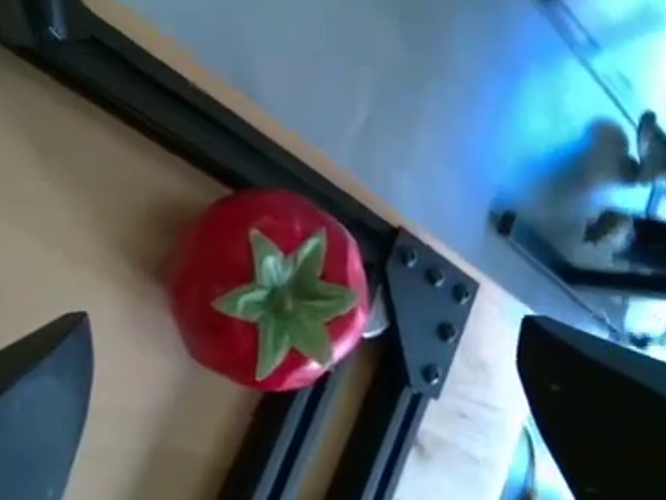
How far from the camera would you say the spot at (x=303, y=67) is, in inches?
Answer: 50.4in
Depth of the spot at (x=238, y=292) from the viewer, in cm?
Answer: 17.6cm
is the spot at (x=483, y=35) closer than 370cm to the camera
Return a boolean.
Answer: true
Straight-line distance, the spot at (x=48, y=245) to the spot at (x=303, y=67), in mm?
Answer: 1165mm
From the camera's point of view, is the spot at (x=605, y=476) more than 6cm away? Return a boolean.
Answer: true
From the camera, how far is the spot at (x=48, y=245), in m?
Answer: 0.190m
